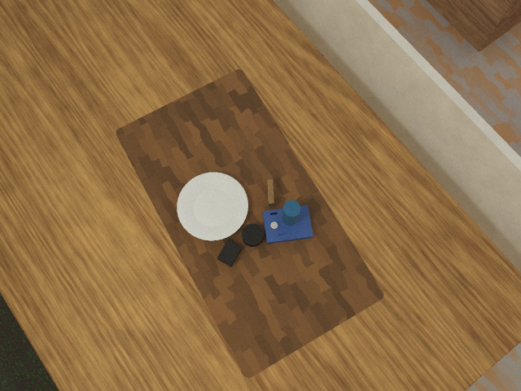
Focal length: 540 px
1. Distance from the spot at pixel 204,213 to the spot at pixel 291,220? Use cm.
19
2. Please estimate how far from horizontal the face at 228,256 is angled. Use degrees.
0
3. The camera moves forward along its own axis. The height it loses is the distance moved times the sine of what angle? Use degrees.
72
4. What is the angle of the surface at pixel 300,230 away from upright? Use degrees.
90
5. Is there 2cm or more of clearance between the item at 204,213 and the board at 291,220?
yes
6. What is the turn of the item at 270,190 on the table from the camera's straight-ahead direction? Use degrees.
2
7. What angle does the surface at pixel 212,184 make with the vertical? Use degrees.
64
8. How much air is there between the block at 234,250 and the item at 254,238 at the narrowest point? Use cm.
1
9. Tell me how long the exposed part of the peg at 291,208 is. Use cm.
7
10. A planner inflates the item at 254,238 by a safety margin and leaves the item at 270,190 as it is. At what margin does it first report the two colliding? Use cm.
5
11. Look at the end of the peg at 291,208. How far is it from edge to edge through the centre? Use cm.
3
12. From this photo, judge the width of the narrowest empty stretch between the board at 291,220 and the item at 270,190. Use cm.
1
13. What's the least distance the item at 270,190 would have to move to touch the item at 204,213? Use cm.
4
